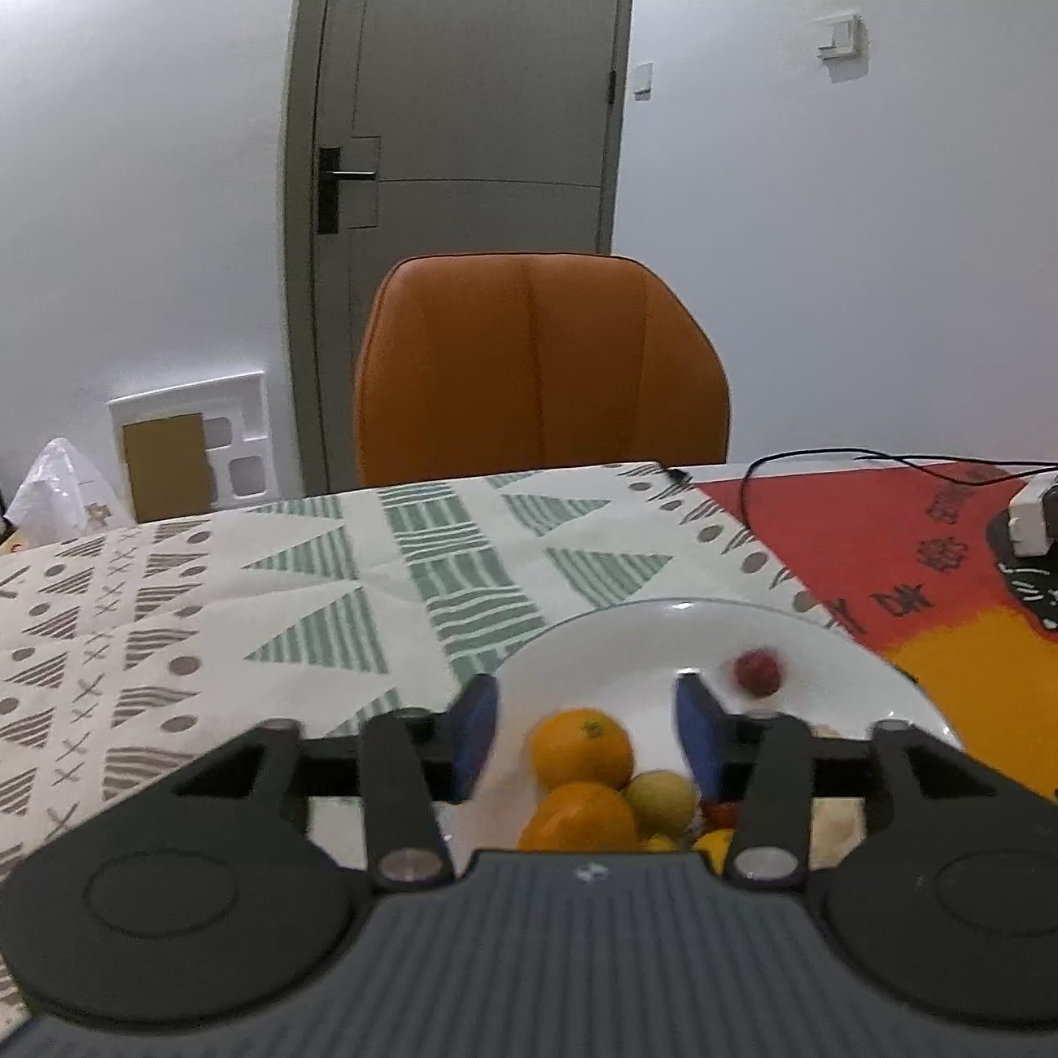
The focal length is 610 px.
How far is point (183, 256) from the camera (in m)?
1.134
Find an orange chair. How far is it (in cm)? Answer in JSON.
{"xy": [539, 367], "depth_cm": 73.0}
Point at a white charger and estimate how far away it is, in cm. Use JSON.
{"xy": [1028, 517], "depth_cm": 43.3}
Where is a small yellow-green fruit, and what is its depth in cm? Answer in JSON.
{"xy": [661, 802], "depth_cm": 20.1}
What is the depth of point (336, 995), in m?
0.038
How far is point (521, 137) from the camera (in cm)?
133.3
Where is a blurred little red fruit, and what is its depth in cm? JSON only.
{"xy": [758, 672], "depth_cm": 26.9}
